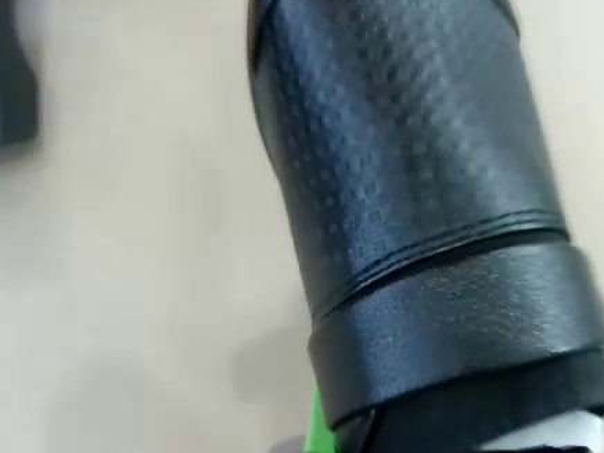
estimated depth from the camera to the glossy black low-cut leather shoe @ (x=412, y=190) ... 9.4 cm
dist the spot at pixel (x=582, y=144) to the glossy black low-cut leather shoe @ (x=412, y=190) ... 24.4 cm
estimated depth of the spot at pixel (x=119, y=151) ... 27.7 cm
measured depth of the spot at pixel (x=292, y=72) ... 11.1 cm
